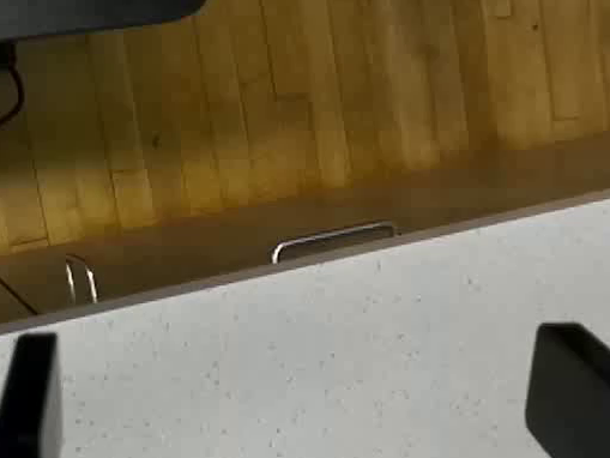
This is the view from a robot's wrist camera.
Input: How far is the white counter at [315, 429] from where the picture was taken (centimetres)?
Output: Approximately 53.9 centimetres.
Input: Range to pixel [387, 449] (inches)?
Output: Approximately 22.1 inches.
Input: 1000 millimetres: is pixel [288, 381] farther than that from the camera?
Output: No.
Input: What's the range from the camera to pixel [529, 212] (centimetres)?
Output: Approximately 60.6 centimetres.
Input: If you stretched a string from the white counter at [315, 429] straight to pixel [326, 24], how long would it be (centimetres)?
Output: Approximately 107.1 centimetres.
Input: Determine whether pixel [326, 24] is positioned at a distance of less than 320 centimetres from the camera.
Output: Yes.
